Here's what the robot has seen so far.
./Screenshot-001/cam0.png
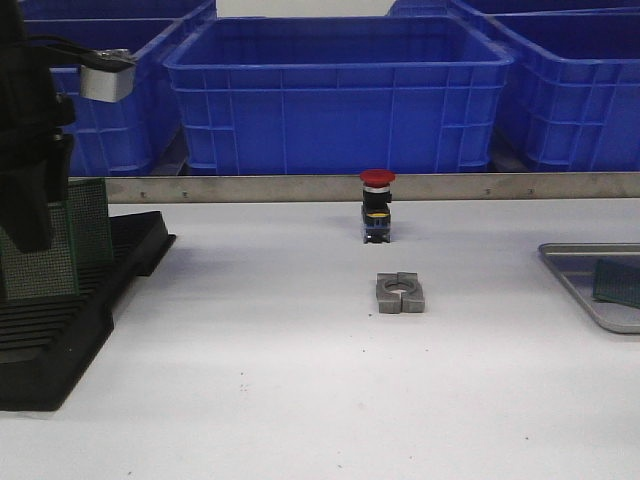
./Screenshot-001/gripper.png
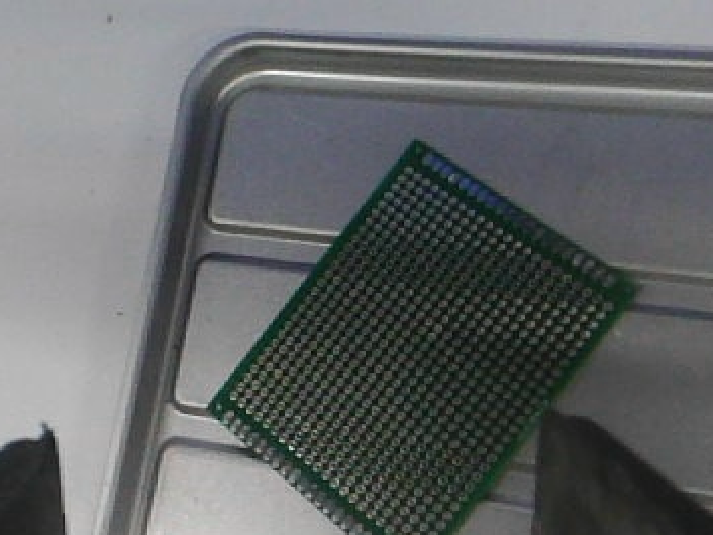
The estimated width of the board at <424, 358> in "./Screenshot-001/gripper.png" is 3 inches.
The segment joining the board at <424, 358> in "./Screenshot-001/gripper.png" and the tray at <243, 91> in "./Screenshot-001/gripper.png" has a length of 3 inches.
